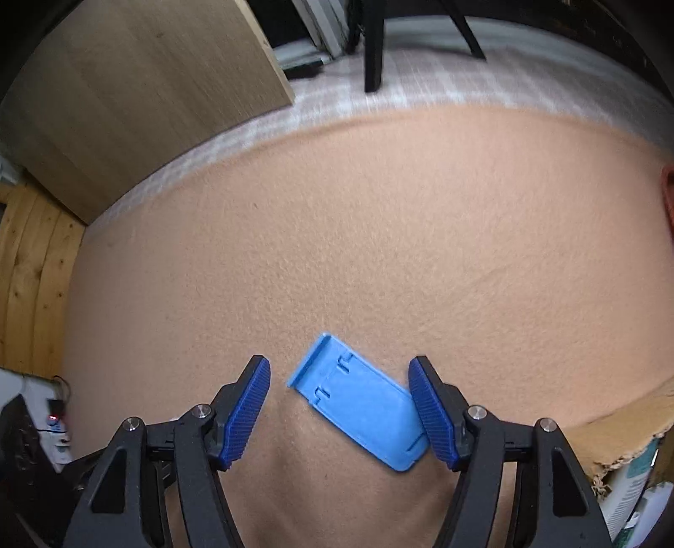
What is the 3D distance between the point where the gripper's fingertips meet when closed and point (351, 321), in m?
0.02

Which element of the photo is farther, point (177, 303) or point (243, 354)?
point (177, 303)

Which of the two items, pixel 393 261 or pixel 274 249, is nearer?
pixel 393 261

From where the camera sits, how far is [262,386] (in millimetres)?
106

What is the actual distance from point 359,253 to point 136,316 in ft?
0.71

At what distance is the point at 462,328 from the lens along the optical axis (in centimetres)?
11.3

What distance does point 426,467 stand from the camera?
100 millimetres

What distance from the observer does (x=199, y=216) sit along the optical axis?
7.59 inches

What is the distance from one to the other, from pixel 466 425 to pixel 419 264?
8.2 centimetres

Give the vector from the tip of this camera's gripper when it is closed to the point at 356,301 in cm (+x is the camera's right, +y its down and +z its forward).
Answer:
(0.8, -3.2, 0.4)

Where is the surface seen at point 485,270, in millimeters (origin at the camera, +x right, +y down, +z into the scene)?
(74, -11, 116)

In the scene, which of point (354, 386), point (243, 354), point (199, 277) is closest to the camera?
point (354, 386)

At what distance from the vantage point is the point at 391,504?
9.8 cm

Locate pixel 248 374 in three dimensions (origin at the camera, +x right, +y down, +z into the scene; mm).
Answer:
(-36, 33, 97)

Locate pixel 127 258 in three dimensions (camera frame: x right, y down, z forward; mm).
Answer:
(-244, -40, 226)

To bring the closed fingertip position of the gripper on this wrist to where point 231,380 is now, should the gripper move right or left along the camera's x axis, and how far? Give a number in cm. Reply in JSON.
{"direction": "left", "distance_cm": 6.6}

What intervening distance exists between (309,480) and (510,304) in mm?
139

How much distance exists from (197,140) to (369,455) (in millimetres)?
339

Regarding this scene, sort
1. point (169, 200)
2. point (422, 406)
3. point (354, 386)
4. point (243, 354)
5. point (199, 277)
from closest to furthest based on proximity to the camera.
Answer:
point (422, 406) → point (354, 386) → point (243, 354) → point (199, 277) → point (169, 200)

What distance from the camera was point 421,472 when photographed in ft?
0.33

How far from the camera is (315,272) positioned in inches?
5.68

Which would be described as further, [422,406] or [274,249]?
[274,249]

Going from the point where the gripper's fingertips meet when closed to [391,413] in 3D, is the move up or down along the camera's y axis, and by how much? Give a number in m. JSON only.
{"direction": "down", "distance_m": 0.019}

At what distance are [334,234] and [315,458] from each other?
0.12 metres

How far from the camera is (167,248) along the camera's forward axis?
0.650ft

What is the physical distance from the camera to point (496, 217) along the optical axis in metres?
0.12

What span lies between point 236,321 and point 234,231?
66mm
